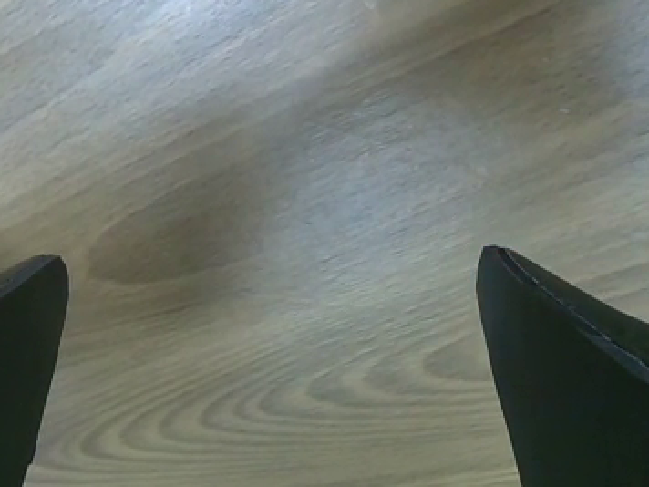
Taking 10 cm as the threshold, is point [124, 4] beyond it from the camera?
[A] Yes
[B] No
-> [A]
Taking 13 cm as the threshold, is point [113, 214] beyond it from the camera?
[A] Yes
[B] No
-> [A]
Taking 16 cm as the threshold, is point [10, 296] beyond it from the camera?
[A] Yes
[B] No
-> [B]
Taking 9 cm as the threshold, is point [341, 57] beyond it from the camera?
[A] Yes
[B] No
-> [A]
Taking 23 cm as the threshold, is point [489, 316] beyond it from the camera?
[A] No
[B] Yes
-> [A]
Taking 62 cm as the threshold, is point [299, 440] beyond it from the camera?
[A] No
[B] Yes
-> [A]
Report the depth value at point [95, 4].
[A] 19.6 cm
[B] 29.2 cm
[C] 13.2 cm
-> [A]
Estimate, in the real 3D scene, the distance from point [124, 4] to point [113, 214].
[A] 14.5 cm
[B] 30.8 cm
[C] 6.9 cm
[D] 65.1 cm
-> [C]
